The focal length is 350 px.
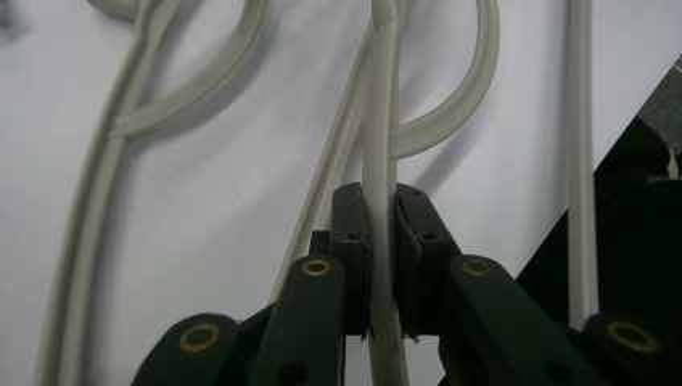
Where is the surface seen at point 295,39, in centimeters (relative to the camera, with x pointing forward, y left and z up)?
(16.3, 2.2, 7.2)

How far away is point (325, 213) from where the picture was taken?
122 mm

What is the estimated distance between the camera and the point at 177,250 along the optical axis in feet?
0.436

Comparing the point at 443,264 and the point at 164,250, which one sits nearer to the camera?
the point at 443,264

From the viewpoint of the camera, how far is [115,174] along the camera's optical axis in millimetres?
137

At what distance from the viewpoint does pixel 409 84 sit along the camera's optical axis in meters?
0.157

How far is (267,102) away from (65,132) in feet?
0.279

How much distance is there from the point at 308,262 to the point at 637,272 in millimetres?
185

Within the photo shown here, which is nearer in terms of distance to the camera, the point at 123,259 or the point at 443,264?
the point at 443,264

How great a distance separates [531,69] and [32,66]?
0.740 ft

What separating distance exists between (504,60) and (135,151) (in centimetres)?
16.9

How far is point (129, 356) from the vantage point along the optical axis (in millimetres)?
122

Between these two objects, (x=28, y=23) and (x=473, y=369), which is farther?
(x=28, y=23)

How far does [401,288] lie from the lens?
0.086 m

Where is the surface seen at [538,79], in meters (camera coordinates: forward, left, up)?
(0.161, -0.091, 0.053)

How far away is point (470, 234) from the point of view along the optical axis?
0.453 ft

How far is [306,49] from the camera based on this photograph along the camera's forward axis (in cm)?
16.1

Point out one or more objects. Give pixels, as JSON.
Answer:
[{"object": "grey hanger", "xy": [380, 242]}]
